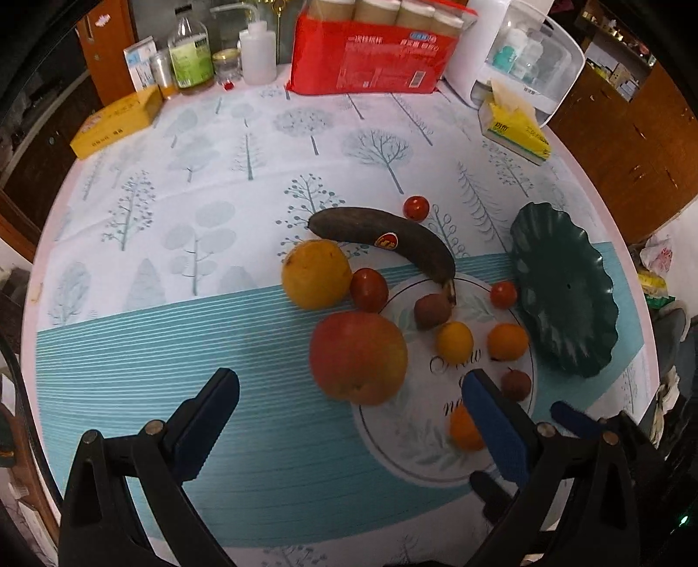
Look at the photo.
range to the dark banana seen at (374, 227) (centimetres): 22.9
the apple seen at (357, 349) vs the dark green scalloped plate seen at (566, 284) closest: apple
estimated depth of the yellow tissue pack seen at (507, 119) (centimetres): 32.6
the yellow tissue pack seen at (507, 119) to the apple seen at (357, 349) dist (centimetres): 46.3
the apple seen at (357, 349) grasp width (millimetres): 64
